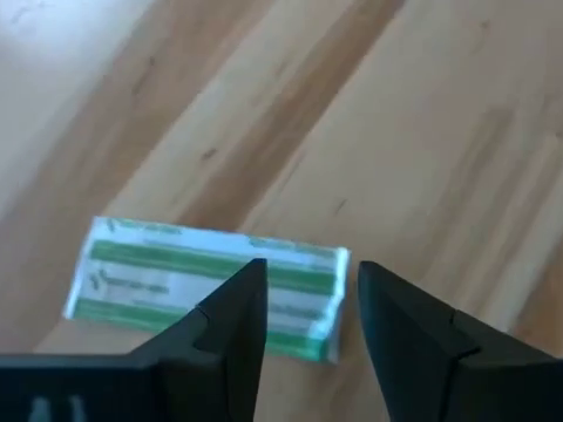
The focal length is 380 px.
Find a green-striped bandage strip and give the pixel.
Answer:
[204, 285]

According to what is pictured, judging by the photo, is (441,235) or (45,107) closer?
(441,235)

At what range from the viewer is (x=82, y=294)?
0.420 ft

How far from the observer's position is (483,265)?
4.72 inches

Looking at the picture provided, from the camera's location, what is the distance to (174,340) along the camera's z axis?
6.0 cm

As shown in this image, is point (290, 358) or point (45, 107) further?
point (45, 107)

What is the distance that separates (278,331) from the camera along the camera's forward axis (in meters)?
0.120

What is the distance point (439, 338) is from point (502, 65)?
0.390 feet

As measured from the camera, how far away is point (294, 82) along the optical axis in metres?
0.143

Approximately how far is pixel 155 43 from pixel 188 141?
0.153 ft

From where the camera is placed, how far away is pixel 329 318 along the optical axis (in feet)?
0.392

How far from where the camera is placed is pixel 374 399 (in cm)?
11.3

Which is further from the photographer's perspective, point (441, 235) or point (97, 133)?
point (97, 133)

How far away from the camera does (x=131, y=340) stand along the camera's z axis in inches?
4.84

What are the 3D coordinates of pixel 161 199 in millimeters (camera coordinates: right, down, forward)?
(-43, -4, 135)

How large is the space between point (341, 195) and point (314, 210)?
1.1cm

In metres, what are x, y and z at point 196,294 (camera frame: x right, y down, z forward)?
(-0.028, 0.028, 0.125)

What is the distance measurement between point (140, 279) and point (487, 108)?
135 mm
